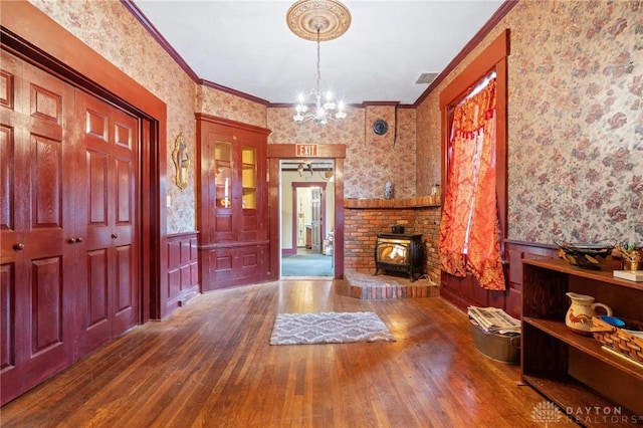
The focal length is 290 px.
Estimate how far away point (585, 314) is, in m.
1.667
